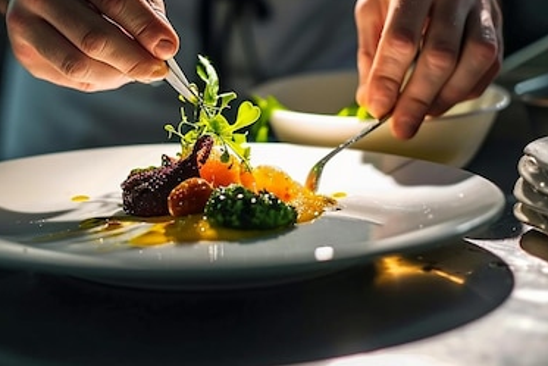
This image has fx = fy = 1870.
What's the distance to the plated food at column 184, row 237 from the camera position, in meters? The camera is 0.934 meters from the plated food at column 184, row 237.
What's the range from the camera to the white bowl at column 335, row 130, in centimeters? Roughly 109.9 centimeters.
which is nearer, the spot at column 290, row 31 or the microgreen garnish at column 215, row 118 The microgreen garnish at column 215, row 118 is in front.
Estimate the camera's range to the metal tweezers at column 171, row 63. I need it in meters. The metal tweezers at column 171, row 63 sits about 1.030 meters away.
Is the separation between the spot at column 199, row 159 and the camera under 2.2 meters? yes
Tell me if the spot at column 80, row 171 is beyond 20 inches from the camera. yes
